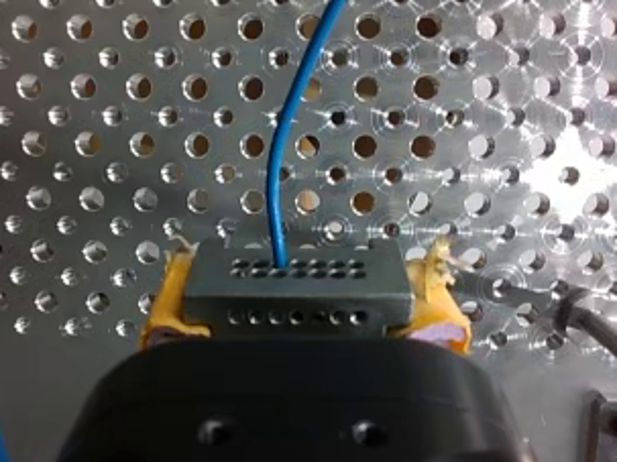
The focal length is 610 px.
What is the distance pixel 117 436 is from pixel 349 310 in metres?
0.051

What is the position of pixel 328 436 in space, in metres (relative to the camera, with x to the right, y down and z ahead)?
(0.002, 0.024, 0.072)

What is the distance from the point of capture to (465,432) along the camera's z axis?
7.3 centimetres

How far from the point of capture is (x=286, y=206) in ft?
0.734

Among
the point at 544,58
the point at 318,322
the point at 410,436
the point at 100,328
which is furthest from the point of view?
the point at 100,328

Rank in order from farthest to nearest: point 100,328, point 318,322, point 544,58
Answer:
point 100,328 → point 544,58 → point 318,322

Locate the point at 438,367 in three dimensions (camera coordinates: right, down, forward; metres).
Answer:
(0.018, 0.019, 0.083)

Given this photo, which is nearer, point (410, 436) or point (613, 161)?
point (410, 436)

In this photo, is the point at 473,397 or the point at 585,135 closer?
the point at 473,397

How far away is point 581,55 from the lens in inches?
8.19

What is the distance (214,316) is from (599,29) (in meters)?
0.169

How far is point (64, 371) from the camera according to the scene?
9.48 inches

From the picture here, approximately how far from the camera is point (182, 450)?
0.070m

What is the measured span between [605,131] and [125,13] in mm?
171

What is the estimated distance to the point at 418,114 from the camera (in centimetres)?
21.5

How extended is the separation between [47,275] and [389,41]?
15.5cm

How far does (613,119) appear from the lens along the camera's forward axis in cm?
21.2

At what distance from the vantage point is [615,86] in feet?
0.687

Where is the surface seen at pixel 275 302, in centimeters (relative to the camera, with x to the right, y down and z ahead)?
(-0.6, 1.3, 11.1)

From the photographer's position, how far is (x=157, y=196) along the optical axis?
0.226 meters

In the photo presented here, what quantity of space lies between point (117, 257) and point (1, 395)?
7.8cm

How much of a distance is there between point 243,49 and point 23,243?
11.2 cm

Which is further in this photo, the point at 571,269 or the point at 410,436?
the point at 571,269
